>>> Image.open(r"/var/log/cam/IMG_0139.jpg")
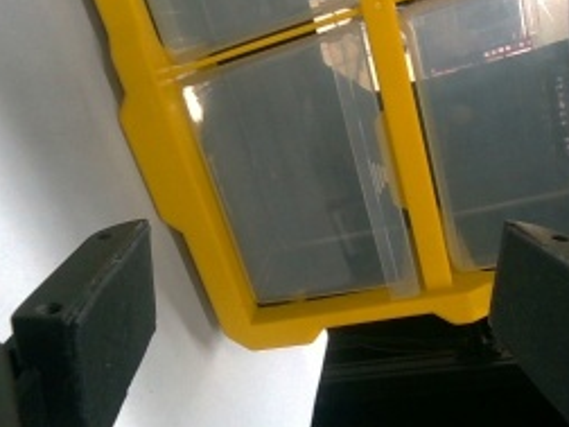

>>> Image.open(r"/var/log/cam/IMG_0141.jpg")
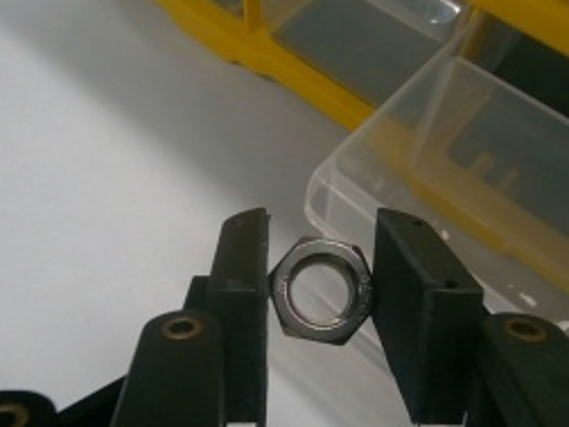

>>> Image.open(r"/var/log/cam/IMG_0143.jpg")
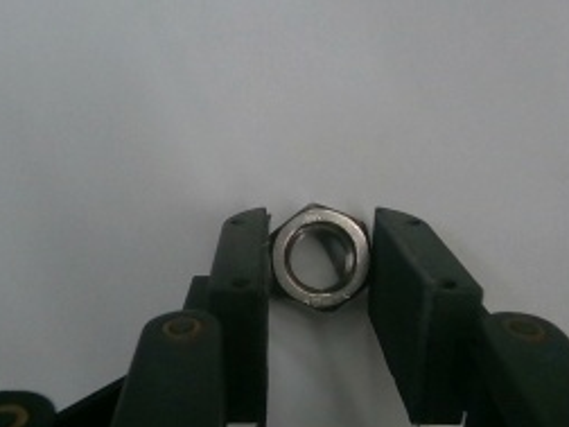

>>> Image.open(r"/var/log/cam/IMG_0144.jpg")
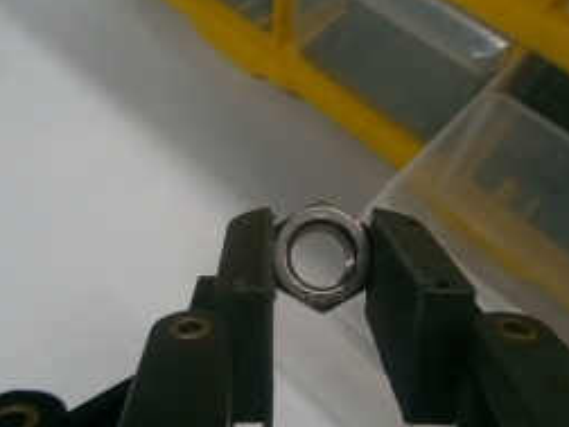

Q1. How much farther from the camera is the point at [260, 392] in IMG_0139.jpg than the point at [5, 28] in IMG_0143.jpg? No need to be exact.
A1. 17 cm

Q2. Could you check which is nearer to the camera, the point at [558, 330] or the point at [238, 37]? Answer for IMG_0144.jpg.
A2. the point at [558, 330]

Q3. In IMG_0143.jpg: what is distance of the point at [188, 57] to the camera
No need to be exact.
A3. 12 cm

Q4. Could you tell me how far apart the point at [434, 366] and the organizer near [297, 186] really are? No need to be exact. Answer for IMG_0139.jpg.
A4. 127 cm

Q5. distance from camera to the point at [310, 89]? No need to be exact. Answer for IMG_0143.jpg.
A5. 12 cm

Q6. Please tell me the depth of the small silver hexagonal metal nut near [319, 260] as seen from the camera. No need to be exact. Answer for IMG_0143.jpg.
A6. 10 cm

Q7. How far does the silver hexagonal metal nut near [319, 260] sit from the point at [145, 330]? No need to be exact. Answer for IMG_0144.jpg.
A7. 9 cm

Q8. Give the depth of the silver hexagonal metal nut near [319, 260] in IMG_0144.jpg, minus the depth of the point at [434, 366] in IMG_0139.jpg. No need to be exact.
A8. -109 cm

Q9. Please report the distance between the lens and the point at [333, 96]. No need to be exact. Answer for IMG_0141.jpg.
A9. 26 cm

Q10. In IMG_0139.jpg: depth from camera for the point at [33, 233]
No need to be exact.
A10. 15 cm

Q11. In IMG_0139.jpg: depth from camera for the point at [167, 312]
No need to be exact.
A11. 21 cm

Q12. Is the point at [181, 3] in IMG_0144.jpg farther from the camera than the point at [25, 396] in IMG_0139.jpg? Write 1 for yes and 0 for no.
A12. 1

